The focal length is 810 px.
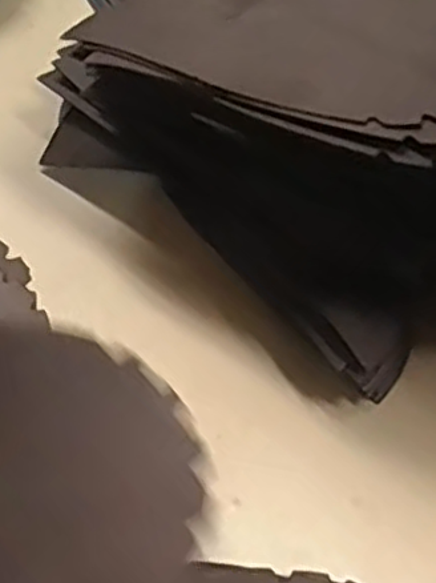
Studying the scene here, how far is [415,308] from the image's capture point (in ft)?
1.786

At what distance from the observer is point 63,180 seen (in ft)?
2.049

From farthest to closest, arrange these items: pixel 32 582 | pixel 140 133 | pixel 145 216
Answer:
pixel 145 216 → pixel 140 133 → pixel 32 582

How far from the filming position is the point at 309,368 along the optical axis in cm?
54.8

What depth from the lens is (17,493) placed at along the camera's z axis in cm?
41.5

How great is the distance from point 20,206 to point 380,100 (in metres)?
0.272

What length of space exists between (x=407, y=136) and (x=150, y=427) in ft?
0.688

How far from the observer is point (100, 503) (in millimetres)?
427

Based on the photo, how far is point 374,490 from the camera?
0.502 metres

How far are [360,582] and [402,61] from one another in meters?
0.300

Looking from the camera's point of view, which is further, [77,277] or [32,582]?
[77,277]

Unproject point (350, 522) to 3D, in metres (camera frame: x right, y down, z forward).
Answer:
(0.076, 0.135, 0.487)

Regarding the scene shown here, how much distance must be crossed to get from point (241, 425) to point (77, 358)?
0.129m

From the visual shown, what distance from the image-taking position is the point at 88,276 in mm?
570

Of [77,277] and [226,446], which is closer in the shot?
[226,446]

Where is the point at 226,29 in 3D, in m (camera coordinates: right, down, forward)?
(0.005, -0.164, 0.508)

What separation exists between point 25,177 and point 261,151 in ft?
0.616

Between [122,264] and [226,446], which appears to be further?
[122,264]

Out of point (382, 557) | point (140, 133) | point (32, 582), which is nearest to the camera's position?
point (32, 582)

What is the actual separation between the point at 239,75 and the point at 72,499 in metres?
0.260

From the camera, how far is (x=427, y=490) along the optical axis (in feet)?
1.663

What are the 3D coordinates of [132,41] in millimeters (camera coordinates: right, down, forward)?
(-54, -156, 503)

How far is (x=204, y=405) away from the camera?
51.6 cm
